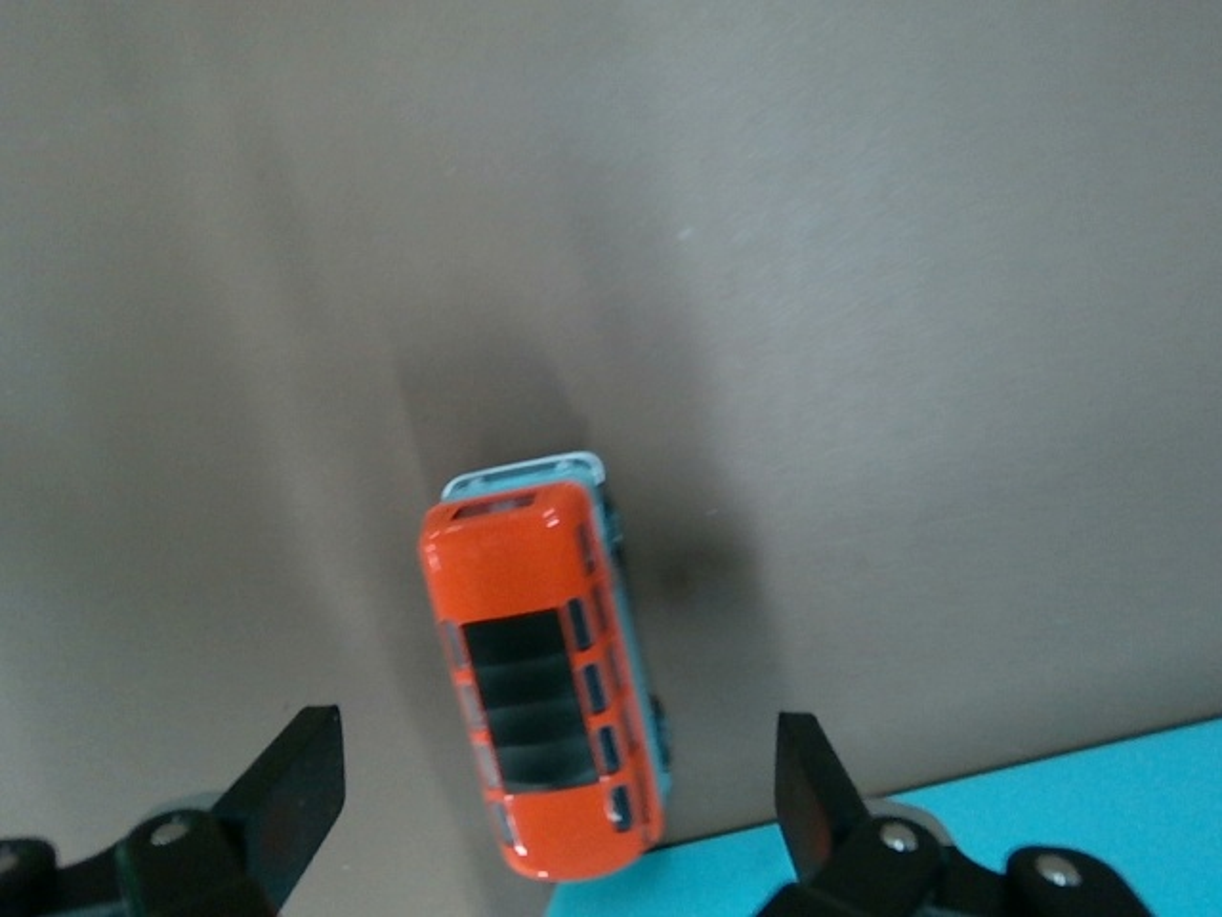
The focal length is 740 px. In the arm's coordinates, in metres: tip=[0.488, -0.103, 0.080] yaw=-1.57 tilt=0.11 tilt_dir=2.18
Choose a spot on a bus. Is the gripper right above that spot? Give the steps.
Bus: at (550, 684)
Going straight down, the gripper lands at: (582, 673)
Error right in the picture: about -0.008 m
Error up in the picture: about -0.003 m
Picture right, in the arm's axes = (cos(yaw), sin(yaw)) = (cos(-1.57), sin(-1.57)) = (0.001, -1.000)
Picture up, in the arm's axes = (-sin(yaw), cos(yaw)) = (1.000, 0.001)
Move = error right * picture right + error up * picture up = -0.008 * (0.001, -1.000) + (-0.003) * (1.000, 0.001) = (-0.003, 0.008) m
Goal = tip + move = (0.488, -0.103) + (-0.003, 0.008) = (0.485, -0.095) m
Length of the move = sqrt((-0.003)^2 + 0.008^2) = 0.009 m
Lined up (within 0.02 m)? 0.009 < 0.02, so yes
